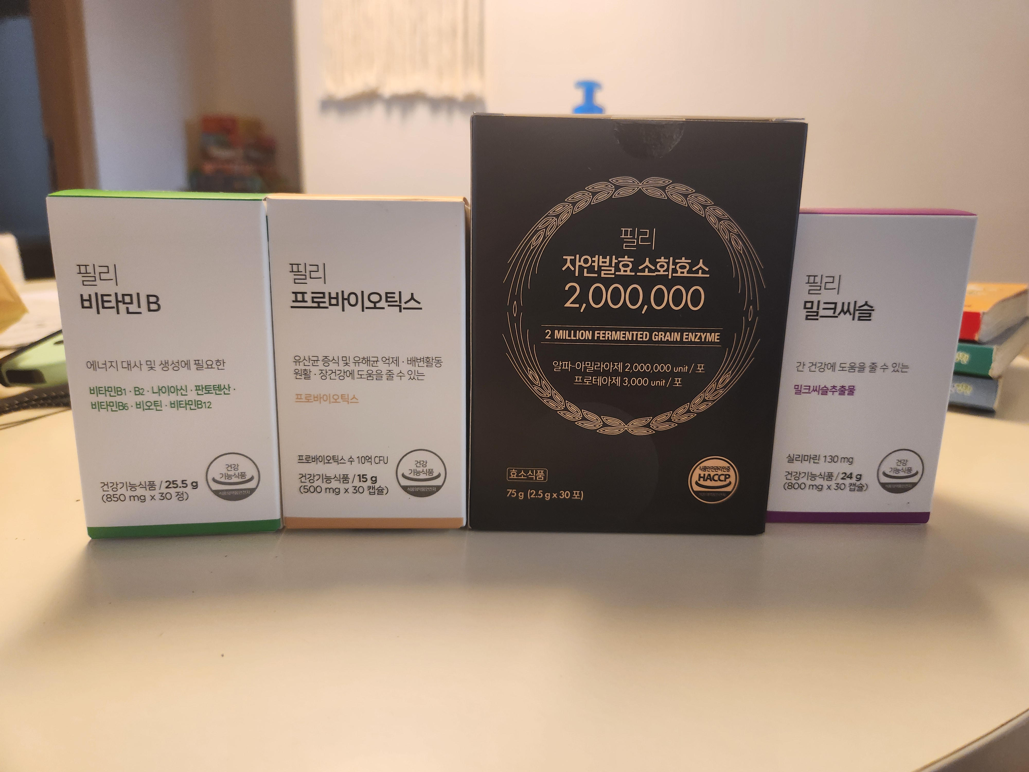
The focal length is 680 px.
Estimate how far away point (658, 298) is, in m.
0.232
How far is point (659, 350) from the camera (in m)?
0.232
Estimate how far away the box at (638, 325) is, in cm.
26.1
